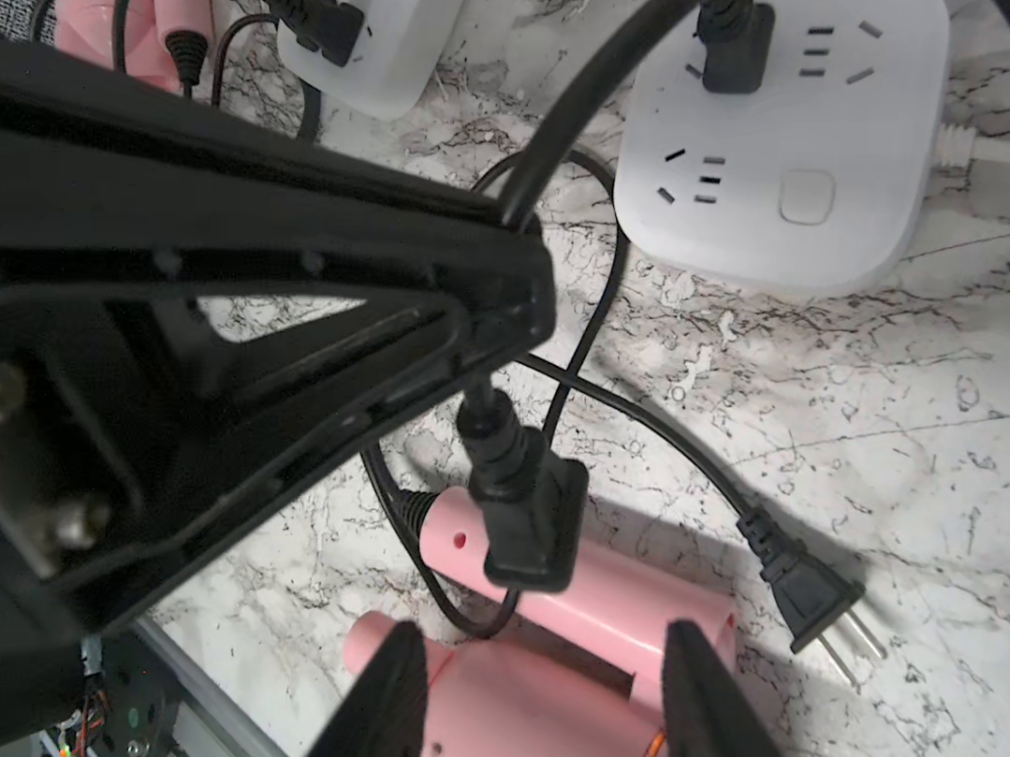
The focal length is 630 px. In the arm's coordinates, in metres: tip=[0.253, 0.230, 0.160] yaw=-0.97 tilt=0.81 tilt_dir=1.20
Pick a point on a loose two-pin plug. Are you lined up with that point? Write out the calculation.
Loose two-pin plug: at (804, 598)
Spot straight below the gripper: (756, 536)
Gap right in the image: about 0.015 m
Gap up in the image: about -0.017 m
Image right, in the arm's axes = (cos(yaw), sin(yaw)) = (cos(-0.97), sin(-0.97)) = (0.565, -0.825)
Image up, in the arm's axes = (-sin(yaw), cos(yaw)) = (0.825, 0.565)
Move = gap right * image right + gap up * image up = 0.015 * (0.565, -0.825) + (-0.017) * (0.825, 0.565) = (-0.006, -0.022) m
Target = tip + move = (0.253, 0.230) + (-0.006, -0.022) = (0.247, 0.208) m
Length of the move = sqrt((-0.006)^2 + (-0.022)^2) = 0.023 m
Lined up (within 0.02 m)? 0.023 >= 0.02, so no
